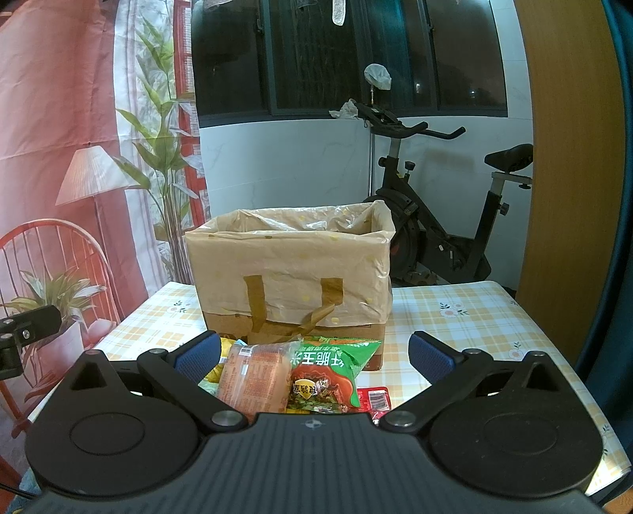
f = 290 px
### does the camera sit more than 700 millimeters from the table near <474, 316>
No.

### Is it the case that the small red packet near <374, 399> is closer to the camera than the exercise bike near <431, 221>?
Yes.

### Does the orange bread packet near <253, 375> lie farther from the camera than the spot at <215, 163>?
No.

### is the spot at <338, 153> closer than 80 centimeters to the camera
No.

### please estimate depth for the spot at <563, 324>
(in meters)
About 0.584 meters.

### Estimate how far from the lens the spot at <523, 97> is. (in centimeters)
About 93.2 centimeters.

